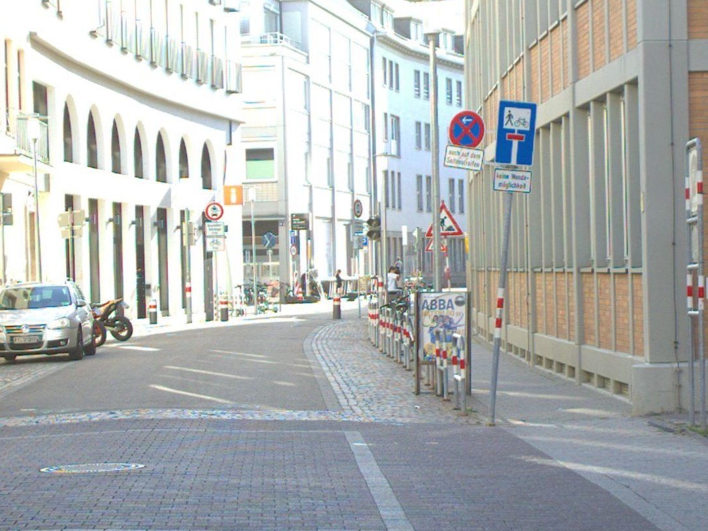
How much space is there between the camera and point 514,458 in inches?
724

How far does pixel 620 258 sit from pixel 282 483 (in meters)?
11.3

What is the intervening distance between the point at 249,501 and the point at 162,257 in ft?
214

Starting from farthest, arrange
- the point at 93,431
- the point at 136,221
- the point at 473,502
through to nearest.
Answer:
the point at 136,221
the point at 93,431
the point at 473,502

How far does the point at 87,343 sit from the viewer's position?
130 ft

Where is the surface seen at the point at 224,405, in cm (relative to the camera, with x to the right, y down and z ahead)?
(-144, 155, 2487)

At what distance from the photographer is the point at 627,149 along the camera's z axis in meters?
26.1

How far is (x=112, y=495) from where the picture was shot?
14.8 m

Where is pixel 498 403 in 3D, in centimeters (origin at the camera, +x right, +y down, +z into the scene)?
(166, 158, 2591)

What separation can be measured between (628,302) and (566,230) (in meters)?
5.93

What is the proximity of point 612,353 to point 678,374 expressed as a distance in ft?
14.4

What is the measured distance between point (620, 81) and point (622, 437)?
648 centimetres

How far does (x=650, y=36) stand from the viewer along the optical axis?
23.8 metres

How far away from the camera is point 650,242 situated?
80.9 ft

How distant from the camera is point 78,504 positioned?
14.5 metres

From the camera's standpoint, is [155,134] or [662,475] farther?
[155,134]

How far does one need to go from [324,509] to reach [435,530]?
121 centimetres

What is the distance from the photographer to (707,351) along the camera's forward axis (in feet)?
73.9

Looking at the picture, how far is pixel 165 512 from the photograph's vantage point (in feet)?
45.5

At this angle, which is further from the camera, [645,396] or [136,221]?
[136,221]

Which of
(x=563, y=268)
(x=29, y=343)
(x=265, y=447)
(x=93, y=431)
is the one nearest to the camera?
(x=265, y=447)

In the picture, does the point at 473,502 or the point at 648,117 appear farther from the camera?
the point at 648,117

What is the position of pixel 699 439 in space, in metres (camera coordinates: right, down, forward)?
(3.05, 1.53, 19.80)
